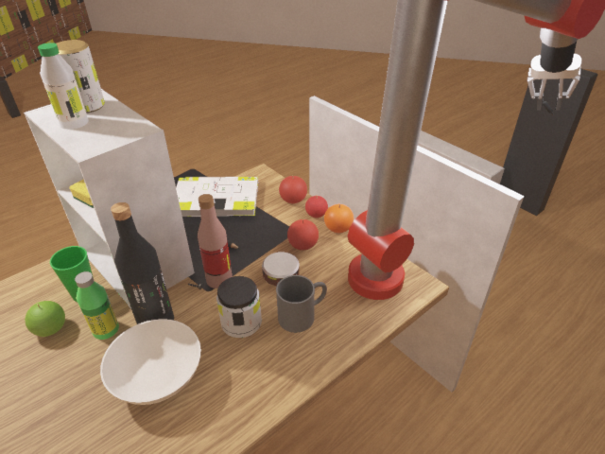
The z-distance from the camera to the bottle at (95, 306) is 916 mm.
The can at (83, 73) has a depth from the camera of 889 mm.
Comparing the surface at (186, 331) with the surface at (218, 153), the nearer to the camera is the surface at (186, 331).
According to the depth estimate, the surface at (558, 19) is 870 mm from the camera.
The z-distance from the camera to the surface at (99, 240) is 1191 mm.
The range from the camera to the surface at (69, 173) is 1055 mm.
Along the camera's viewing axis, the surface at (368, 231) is 979 mm out.
